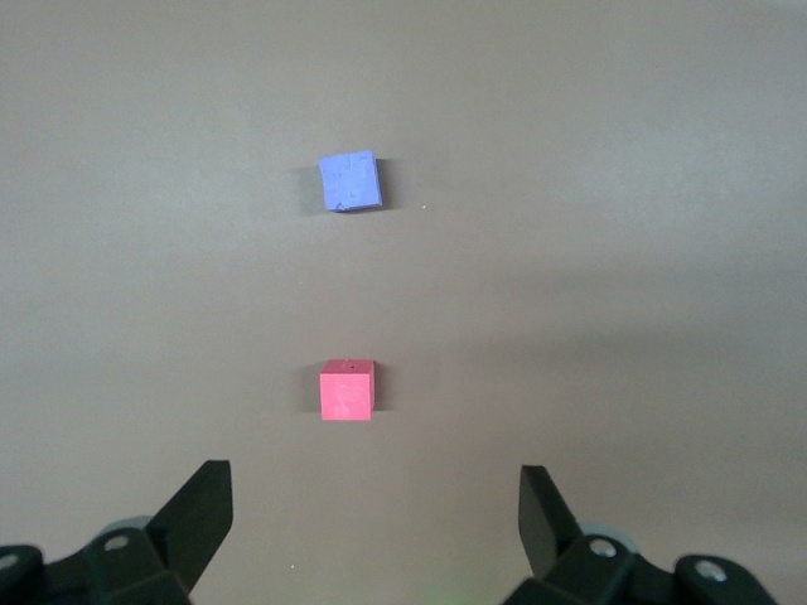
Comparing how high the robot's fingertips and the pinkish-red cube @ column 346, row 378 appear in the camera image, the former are lower.
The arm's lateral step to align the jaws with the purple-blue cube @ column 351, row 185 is 2 inches to the left.
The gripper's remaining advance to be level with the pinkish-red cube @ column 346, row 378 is 17 inches.
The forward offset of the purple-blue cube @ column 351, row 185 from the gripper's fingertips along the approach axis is 16 inches.
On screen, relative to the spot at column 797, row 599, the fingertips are higher.
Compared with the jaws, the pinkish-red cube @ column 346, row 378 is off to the left.
